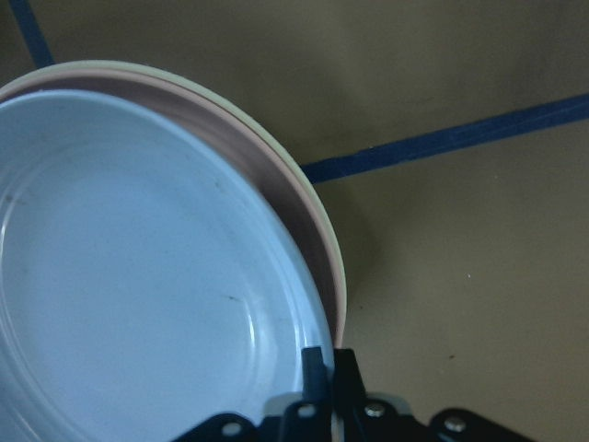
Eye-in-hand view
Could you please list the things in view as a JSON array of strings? ["pale blue-white dish", "pinkish dish with a light rim", "dark blue strips", "brownish-tan surface", "black gripper"]
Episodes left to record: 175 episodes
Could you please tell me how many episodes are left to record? There are 175 episodes left to record.
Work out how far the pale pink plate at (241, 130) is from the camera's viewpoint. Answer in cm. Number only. 16
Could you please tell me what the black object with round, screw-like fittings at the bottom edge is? It is the gripper that belongs to the camera's robot or hand-held device.
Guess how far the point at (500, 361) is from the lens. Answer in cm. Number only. 21
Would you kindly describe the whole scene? A pale blue-white round dish sits over a pinkish one with a light rim, filling the left side of the view. They rest on a brownish-tan surface marked with dark blue strips. Black gripper fingers reach in from the bottom, close to the edge of the top dish.
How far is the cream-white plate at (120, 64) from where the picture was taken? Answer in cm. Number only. 16
